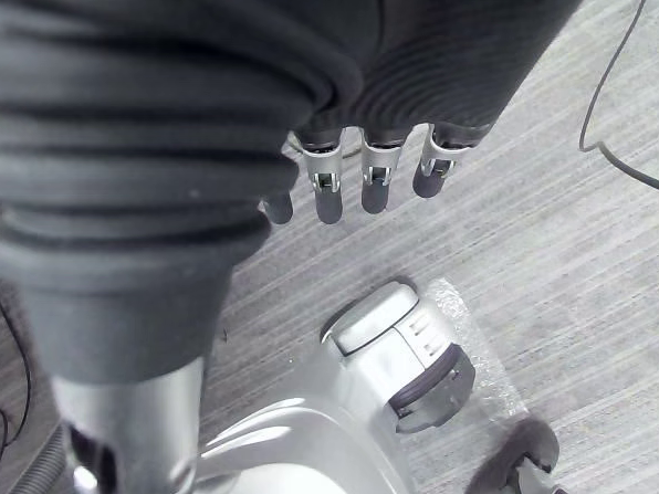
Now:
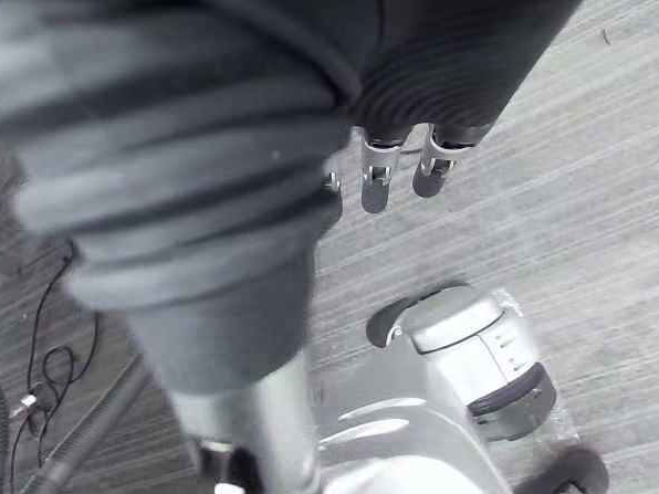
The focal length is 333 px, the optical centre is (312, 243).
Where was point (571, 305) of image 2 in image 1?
[504, 286]
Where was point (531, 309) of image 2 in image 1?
[470, 295]
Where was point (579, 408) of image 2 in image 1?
[524, 382]
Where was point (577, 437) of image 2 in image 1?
[526, 410]
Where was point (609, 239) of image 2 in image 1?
[529, 220]
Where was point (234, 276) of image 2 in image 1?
moved
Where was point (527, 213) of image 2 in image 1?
[456, 205]
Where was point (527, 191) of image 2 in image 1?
[453, 184]
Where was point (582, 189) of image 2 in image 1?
[500, 177]
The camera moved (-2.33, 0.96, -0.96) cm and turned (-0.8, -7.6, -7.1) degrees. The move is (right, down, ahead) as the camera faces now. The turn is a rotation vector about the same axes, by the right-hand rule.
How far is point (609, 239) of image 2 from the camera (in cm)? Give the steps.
Same point in image 1: (529, 220)
Lens distortion: small
Without the rotation = (529, 220) rotated by (0.8, 7.6, 7.1) degrees = (600, 245)
Shift in x = 600 - 609 = -9 px, too small to triangulate
Estimated depth ≈ 49.5 cm
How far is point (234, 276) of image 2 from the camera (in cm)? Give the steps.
Same point in image 1: it moved, so can't triangulate
Estimated depth ≈ 6.3 cm
